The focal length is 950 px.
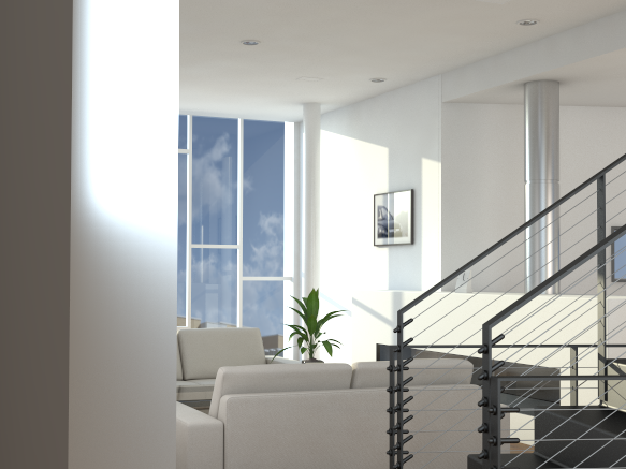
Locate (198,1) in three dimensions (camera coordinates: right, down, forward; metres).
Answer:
(-0.61, -1.23, 5.03)

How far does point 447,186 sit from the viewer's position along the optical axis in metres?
6.88

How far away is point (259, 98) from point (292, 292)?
2.06 meters

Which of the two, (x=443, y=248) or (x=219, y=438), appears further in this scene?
(x=443, y=248)

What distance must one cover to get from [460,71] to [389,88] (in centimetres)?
85

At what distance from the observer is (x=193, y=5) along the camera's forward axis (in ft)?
16.8

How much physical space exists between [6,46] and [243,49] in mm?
4526

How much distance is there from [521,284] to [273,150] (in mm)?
3024

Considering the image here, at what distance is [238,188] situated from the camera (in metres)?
8.84

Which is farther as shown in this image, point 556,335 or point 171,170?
point 556,335

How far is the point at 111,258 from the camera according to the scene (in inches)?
45.1

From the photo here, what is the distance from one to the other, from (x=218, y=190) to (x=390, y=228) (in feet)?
6.54

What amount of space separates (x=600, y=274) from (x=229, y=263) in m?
5.62

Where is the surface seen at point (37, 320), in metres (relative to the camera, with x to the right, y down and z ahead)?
(-0.39, 0.12, 1.34)

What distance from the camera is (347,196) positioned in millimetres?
8161

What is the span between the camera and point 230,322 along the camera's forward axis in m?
8.76

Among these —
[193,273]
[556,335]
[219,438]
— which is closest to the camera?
[219,438]

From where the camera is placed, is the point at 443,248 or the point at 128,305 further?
the point at 443,248

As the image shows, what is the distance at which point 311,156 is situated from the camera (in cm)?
801

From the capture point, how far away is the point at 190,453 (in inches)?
154

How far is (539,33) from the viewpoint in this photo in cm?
577

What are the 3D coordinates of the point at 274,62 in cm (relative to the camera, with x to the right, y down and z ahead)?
(-27, -117, 650)

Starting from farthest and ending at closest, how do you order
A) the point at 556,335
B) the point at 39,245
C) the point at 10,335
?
the point at 556,335
the point at 10,335
the point at 39,245
